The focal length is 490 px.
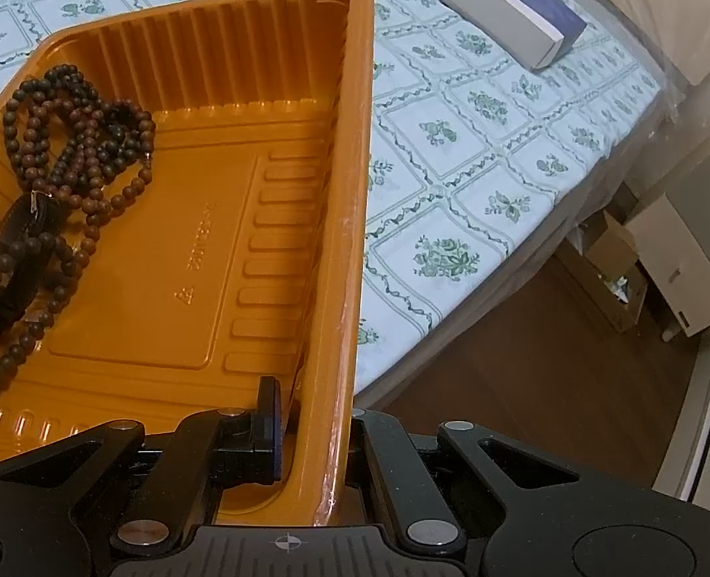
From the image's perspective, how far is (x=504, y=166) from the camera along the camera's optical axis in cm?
41.3

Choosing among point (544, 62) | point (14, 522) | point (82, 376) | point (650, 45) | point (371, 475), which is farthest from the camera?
point (650, 45)

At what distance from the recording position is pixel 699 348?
137.0 centimetres

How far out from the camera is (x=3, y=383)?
0.173 m

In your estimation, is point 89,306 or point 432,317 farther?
point 432,317

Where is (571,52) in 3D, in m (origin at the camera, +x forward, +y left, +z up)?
(0.686, -0.367, 0.376)

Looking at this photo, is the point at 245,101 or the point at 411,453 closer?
the point at 411,453

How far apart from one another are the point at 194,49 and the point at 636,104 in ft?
2.571

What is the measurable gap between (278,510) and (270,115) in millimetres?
222

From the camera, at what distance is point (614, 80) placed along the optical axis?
2.392ft

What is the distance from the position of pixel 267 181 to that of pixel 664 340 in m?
1.454

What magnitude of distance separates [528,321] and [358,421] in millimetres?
1073

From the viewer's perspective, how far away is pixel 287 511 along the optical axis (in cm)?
8.6

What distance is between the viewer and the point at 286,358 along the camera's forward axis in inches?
7.14

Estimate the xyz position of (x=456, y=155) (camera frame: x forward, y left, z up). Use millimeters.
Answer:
(391, -85, 108)

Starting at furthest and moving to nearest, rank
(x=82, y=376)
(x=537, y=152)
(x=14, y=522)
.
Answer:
(x=537, y=152)
(x=82, y=376)
(x=14, y=522)

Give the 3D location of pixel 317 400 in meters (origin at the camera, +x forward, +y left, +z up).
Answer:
(0.100, 0.008, -0.023)

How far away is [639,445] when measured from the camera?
1.063 m

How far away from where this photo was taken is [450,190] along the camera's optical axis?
36.7 centimetres

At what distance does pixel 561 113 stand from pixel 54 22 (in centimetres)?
51.9

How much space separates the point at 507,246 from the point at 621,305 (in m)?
0.997

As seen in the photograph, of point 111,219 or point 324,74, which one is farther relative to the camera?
point 324,74

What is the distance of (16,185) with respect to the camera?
0.685 ft
